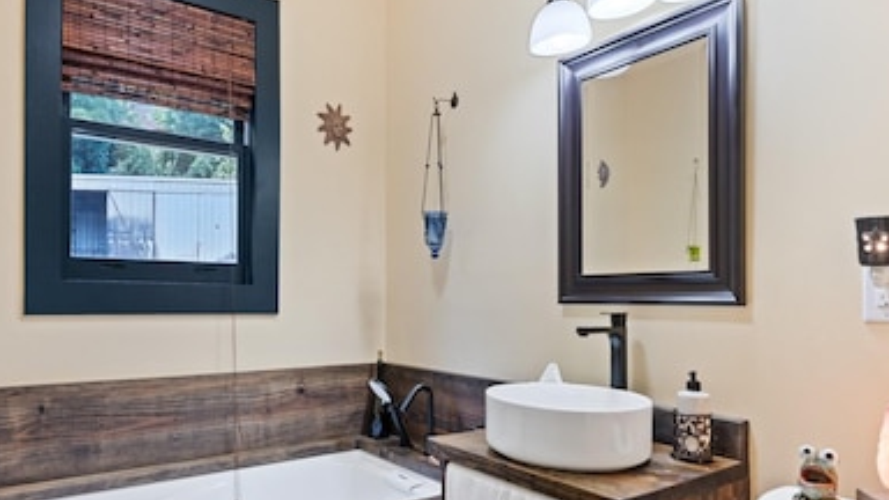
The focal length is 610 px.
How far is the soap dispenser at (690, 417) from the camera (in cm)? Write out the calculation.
Opposite edges: (692, 370), (692, 463)
True size ≈ 22.4 cm
Size in pixels = 463 − 370 = 93 px
Depth = focal length × true size ÷ size in pixels = 610 × 22.4 ÷ 93 = 146.9 cm
